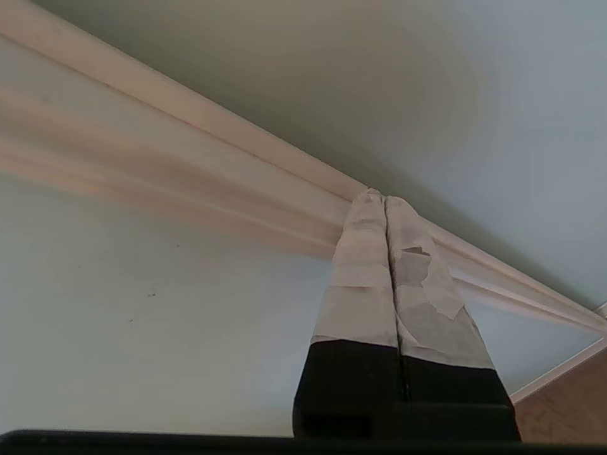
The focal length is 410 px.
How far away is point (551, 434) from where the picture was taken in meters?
0.735

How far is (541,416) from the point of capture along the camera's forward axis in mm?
762

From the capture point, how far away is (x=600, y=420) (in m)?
0.698

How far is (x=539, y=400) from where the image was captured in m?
0.772

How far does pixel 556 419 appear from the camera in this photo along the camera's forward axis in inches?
29.31
